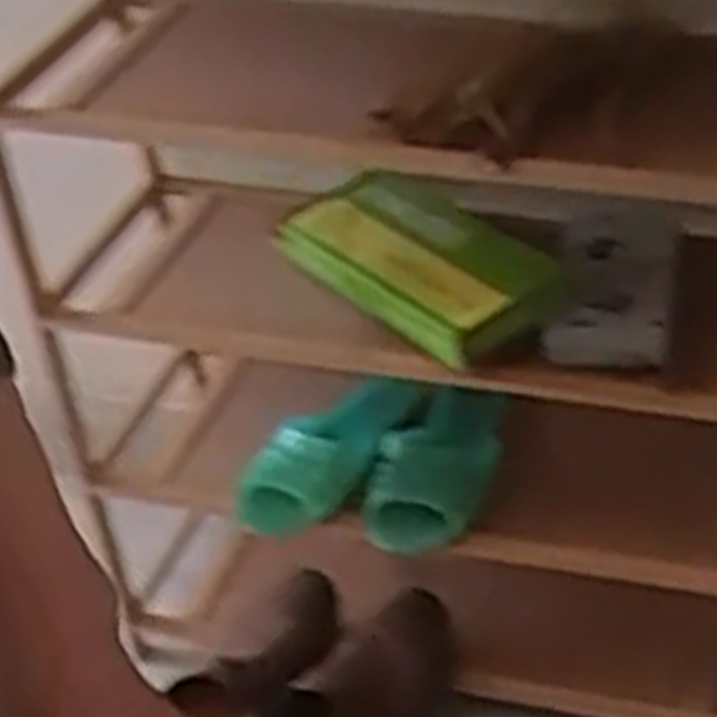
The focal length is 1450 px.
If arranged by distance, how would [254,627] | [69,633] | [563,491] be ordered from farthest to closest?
[254,627] > [563,491] > [69,633]

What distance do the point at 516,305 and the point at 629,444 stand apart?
0.701ft

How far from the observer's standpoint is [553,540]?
1.280 m

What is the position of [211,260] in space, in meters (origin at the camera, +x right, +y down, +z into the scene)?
(-0.133, -0.089, 1.363)

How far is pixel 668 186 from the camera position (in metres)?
0.959

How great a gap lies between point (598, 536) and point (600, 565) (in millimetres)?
28

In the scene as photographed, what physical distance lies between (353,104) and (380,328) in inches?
7.73

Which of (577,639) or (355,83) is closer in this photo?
(355,83)

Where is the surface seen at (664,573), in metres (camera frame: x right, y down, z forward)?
(0.266, 0.187, 1.232)

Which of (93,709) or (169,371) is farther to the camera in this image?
(169,371)

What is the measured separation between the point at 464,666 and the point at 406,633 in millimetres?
64

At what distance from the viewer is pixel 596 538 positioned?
1268mm

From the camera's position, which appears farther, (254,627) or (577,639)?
(254,627)

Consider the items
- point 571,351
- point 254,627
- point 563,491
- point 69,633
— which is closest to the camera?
point 69,633

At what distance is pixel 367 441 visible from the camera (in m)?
1.285

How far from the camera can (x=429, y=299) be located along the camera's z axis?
1127 millimetres

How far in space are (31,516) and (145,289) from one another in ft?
3.075

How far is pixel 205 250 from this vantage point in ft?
4.492

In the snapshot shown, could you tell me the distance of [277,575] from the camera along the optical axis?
1.468 m

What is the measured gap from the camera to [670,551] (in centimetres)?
122.3

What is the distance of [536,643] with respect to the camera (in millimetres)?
1334

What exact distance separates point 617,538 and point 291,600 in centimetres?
35.3

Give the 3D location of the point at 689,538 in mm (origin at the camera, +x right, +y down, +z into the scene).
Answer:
(284, 155, 1218)
